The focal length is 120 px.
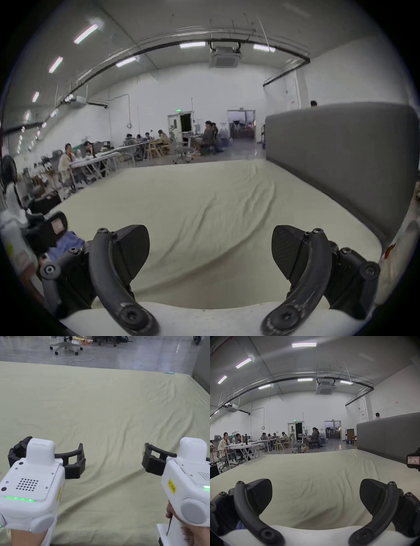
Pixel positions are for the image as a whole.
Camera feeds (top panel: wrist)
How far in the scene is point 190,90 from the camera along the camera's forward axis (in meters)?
6.300

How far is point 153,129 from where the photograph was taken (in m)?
6.803

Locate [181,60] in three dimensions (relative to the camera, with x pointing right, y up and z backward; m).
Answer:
(-1.663, 6.210, -5.309)

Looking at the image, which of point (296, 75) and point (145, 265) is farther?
point (296, 75)

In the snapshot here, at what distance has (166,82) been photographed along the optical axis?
6.029 meters

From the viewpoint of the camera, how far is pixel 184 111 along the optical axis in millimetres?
6638

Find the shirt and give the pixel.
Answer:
(68, 244)

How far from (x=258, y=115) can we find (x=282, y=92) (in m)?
2.665

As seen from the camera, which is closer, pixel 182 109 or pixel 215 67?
pixel 215 67

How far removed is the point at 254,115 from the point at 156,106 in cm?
594.5

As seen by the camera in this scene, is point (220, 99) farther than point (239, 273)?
Yes

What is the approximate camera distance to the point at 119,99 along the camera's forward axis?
19.729 ft

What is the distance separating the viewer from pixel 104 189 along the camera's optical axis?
0.823 meters

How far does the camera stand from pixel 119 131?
21.658 ft

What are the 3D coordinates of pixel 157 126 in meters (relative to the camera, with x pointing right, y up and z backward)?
(-3.142, 2.511, -6.777)

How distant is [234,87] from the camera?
6.354 meters

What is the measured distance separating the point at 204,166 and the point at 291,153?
853mm

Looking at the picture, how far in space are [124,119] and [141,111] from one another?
1.415m
